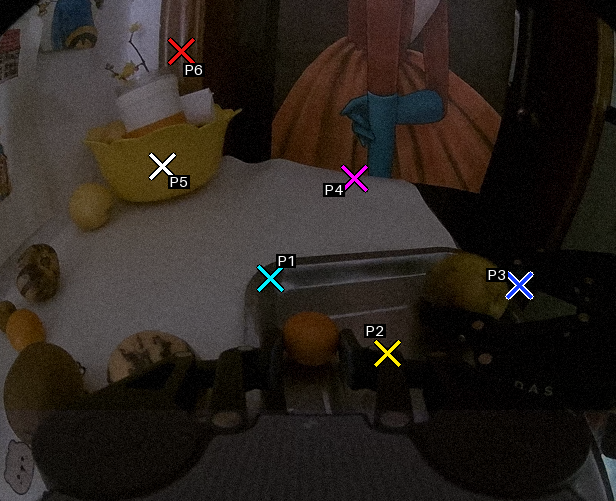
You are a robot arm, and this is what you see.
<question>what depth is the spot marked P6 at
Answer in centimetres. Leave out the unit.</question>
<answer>31.5</answer>
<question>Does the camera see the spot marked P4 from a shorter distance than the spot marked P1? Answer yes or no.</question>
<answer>no</answer>
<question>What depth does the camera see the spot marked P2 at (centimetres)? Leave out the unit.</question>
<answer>10.2</answer>
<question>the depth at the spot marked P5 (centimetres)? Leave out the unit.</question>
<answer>27.2</answer>
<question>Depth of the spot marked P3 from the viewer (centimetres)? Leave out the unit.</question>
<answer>16.2</answer>
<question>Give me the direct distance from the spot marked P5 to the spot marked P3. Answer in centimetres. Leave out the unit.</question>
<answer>35.2</answer>
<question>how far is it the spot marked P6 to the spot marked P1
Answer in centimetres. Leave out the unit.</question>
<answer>39.5</answer>
